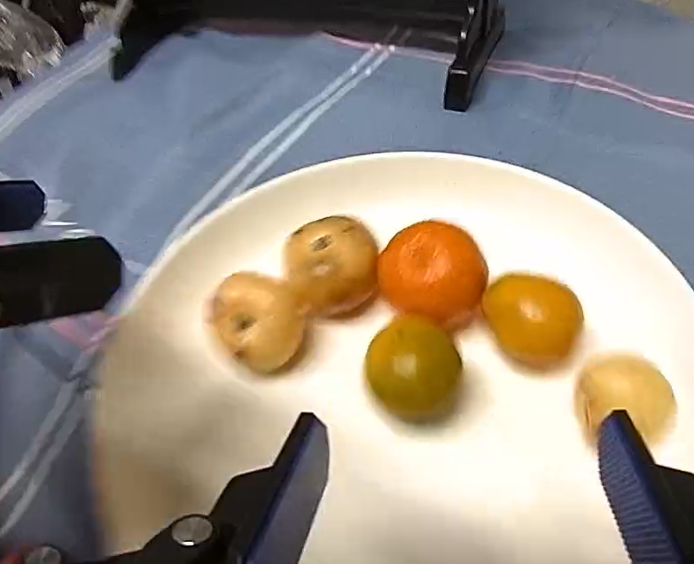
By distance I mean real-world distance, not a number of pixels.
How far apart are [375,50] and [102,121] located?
240 millimetres

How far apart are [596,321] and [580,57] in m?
0.27

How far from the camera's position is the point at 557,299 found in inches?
7.83

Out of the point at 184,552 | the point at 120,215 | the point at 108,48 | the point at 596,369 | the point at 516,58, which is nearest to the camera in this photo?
the point at 184,552

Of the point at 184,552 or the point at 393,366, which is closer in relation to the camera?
the point at 184,552

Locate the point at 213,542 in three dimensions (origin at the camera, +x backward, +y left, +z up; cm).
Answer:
(-7.7, 2.3, -4.0)

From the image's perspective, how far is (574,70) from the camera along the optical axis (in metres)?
0.37

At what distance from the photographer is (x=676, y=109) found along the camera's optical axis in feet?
1.04

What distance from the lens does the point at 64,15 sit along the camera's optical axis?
1222 millimetres

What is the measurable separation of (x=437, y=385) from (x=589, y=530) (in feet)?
0.26

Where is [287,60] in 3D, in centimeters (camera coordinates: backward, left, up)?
(-43.0, 5.6, 18.3)

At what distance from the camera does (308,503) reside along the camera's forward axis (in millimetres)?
103

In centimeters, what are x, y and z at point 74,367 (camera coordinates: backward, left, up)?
(-25.8, 14.5, -4.3)

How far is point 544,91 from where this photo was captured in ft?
1.17

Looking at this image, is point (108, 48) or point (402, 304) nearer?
point (402, 304)

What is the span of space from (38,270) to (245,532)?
74 millimetres

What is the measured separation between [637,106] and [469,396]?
253 millimetres

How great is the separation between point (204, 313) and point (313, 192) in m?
0.08

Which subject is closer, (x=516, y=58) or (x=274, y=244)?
(x=274, y=244)

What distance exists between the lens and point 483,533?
17.8cm

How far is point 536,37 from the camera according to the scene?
1.353 ft

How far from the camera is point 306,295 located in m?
0.23

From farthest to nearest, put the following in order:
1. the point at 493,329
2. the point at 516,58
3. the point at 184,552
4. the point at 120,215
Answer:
the point at 516,58
the point at 120,215
the point at 493,329
the point at 184,552
